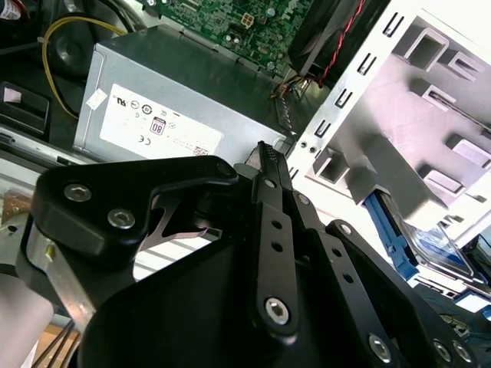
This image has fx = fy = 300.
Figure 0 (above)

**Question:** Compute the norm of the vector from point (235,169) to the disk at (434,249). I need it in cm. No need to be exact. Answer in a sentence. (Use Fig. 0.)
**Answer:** The real-world distance between point (235,169) and the disk at (434,249) is approximately 27 cm.

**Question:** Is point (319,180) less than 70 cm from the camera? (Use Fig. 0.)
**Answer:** yep

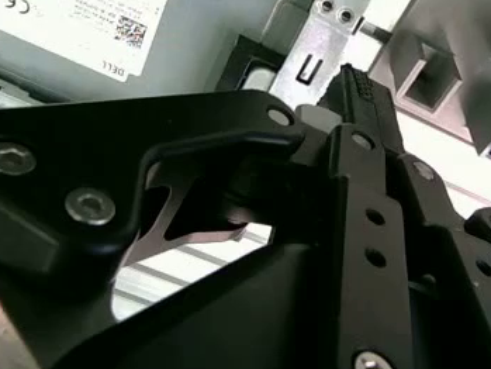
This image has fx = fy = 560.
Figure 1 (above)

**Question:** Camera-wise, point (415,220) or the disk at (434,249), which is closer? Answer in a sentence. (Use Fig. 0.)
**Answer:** When point (415,220) and the disk at (434,249) are compared by distance to the camera, the closer is point (415,220).

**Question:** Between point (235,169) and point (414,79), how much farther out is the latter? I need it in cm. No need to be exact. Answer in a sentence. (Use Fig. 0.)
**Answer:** The camera's distance to point (414,79) is greater than its distance to point (235,169) by 20 cm.

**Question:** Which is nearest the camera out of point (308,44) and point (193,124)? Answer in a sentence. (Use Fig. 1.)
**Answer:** Measured from the camera, the closer of point (308,44) and point (193,124) is point (193,124).

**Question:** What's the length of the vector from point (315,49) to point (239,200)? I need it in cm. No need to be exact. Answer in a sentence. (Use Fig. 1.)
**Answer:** Measured in 3D, the distance from point (315,49) to point (239,200) is 9 cm.

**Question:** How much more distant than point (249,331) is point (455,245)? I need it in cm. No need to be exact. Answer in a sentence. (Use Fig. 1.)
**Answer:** Point (455,245) is farther from the camera than point (249,331) by 2 cm.

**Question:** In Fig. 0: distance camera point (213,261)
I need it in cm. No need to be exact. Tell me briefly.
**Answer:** Point (213,261) sits 8 cm from the camera.

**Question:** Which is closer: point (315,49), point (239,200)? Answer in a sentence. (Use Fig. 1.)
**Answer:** Between point (315,49) and point (239,200), the one more in the foreground is point (239,200).

